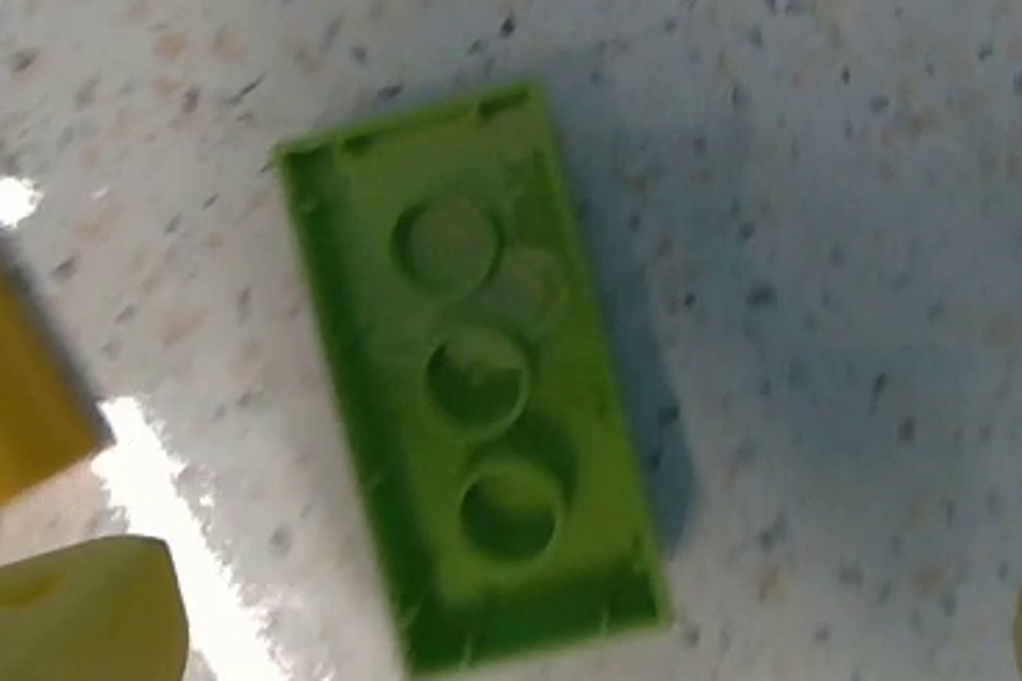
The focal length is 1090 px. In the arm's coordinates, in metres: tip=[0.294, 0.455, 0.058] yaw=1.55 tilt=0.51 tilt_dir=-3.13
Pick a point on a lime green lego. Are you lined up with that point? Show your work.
Lime green lego: at (431, 215)
Spot straight below the gripper: (602, 495)
Offset right in the picture ≈ -0.020 m
Offset up in the picture ≈ 0.033 m
Picture right, in the arm's axes = (cos(yaw), sin(yaw)) = (cos(1.55), sin(1.55)) = (0.021, 1.000)
Picture up, in the arm's axes = (-sin(yaw), cos(yaw)) = (-1.000, 0.021)
Move = offset right × picture right + offset up × picture up = -0.020 × (0.021, 1.000) + 0.033 × (-1.000, 0.021) = (-0.033, -0.019) m
New position = tip + move = (0.294, 0.455) + (-0.033, -0.019) = (0.261, 0.436) m
Length of the move = √((-0.033)² + (-0.019)²) = 0.038 m
Lined up (within 0.02 m)? 0.038 ≥ 0.02, so no
